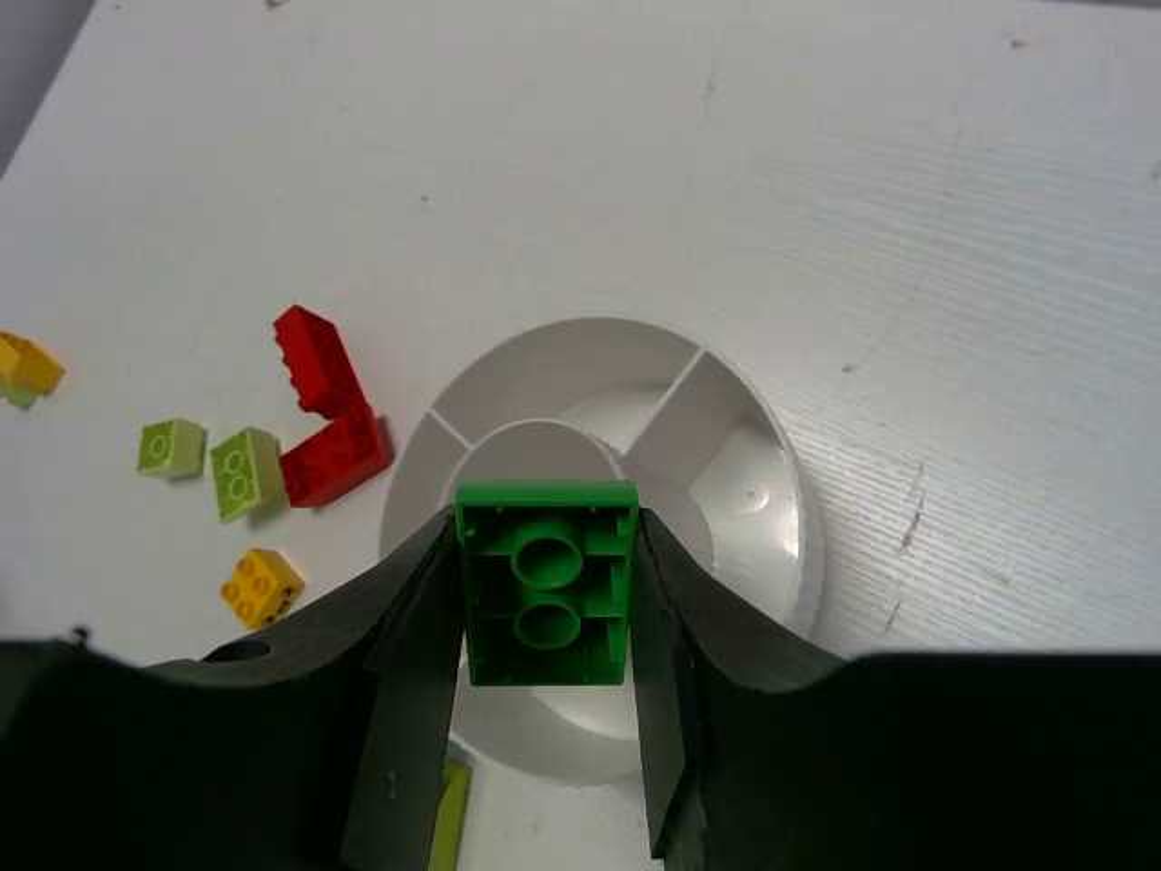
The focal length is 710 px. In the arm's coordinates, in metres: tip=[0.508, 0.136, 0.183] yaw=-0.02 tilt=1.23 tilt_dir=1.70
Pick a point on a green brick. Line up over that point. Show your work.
Green brick: at (546, 545)
Where the gripper would land: (551, 525)
Offset right in the image ≈ 0.003 m
Offset up in the image ≈ -0.006 m
Image right, in the arm's axes = (cos(yaw), sin(yaw)) = (cos(-0.02), sin(-0.02)) = (1.000, -0.020)
Image up, in the arm's axes = (-sin(yaw), cos(yaw)) = (0.020, 1.000)
Move = offset right × image right + offset up × image up = 0.003 × (1.000, -0.020) + (-0.006) × (0.020, 1.000) = (0.003, -0.006) m
New position = tip + move = (0.508, 0.136) + (0.003, -0.006) = (0.511, 0.130) m
Length of the move = √(0.003² + (-0.006)²) = 0.007 m
Lined up to begin with (within 0.02 m)? 0.007 < 0.02, so yes
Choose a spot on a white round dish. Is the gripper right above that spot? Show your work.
White round dish: at (672, 421)
Where the gripper would land: (551, 525)
Offset right in the image ≈ 0.002 m
Offset up in the image ≈ 0.051 m
Image right, in the arm's axes = (cos(yaw), sin(yaw)) = (cos(-0.02), sin(-0.02)) = (1.000, -0.020)
Image up, in the arm's axes = (-sin(yaw), cos(yaw)) = (0.020, 1.000)
Move = offset right × image right + offset up × image up = 0.002 × (1.000, -0.020) + 0.051 × (0.020, 1.000) = (0.003, 0.051) m
New position = tip + move = (0.508, 0.136) + (0.003, 0.051) = (0.511, 0.187) m
Length of the move = √(0.003² + 0.051²) = 0.051 m
Lined up (within 0.02 m)? 0.051 ≥ 0.02, so no
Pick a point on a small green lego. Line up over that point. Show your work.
Small green lego: at (247, 476)
Where the gripper would land: (551, 525)
Offset right in the image ≈ -0.261 m
Offset up in the image ≈ 0.076 m
Image right, in the arm's axes = (cos(yaw), sin(yaw)) = (cos(-0.02), sin(-0.02)) = (1.000, -0.020)
Image up, in the arm's axes = (-sin(yaw), cos(yaw)) = (0.020, 1.000)
Move = offset right × image right + offset up × image up = -0.261 × (1.000, -0.020) + 0.076 × (0.020, 1.000) = (-0.259, 0.081) m
New position = tip + move = (0.508, 0.136) + (-0.259, 0.081) = (0.249, 0.217) m
Length of the move = √((-0.259)² + 0.081²) = 0.271 m
Lined up to begin with (within 0.02 m)? 0.271 ≥ 0.02, so no
